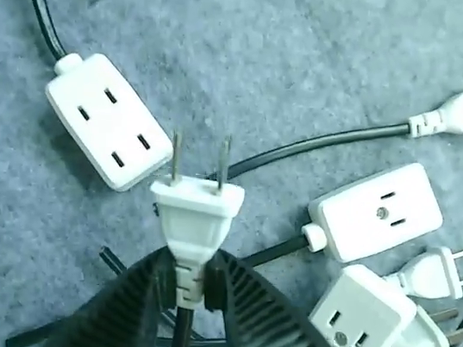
The white rectangular two-socket outlet block is roughly 3.0 cm across.
The white single-socket outlet is approximately 3.1 cm in width.
The estimate for the length of the white rectangular two-socket outlet block is 5.9 cm.
The physical length of the white single-socket outlet comes to roughly 5.0 cm.
